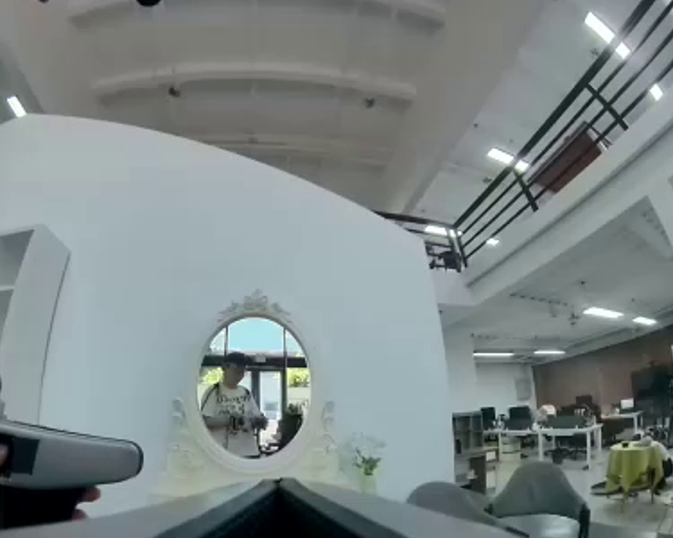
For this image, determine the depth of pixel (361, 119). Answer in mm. It's 4703 mm away.
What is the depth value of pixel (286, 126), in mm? Approximately 4620 mm.
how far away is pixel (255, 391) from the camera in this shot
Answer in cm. Estimated at 94.3 cm.
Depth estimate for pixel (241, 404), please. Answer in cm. It's 90.2 cm away.
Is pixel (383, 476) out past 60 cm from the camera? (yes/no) Yes
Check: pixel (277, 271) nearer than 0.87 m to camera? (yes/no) No
